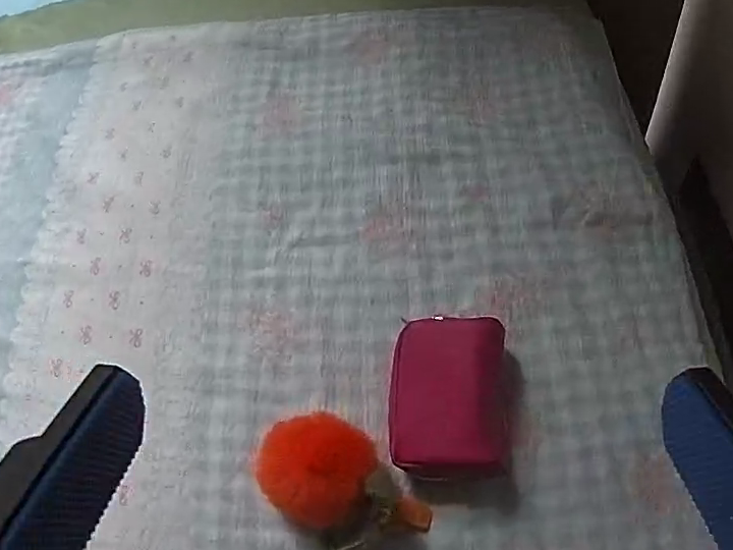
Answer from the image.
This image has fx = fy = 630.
Operator: Let's figure out how wide the magenta pouch at (448, 393) is. In cm, please. Roughly is fine. Reply in plain English.
Robot: The magenta pouch at (448, 393): about 8 cm.
Operator: Find the real distance, not the image one, between the orange pom-pom at (313, 464) and the magenta pouch at (448, 393). In cm, please. Roughly is fine. Reply in plain English.
Robot: Around 9 cm.
Operator: Distance of the small greenish charm at (387, 510) from the lens (cm)? Roughly is fine. Reply in plain English.
Robot: I'd say 33 cm.
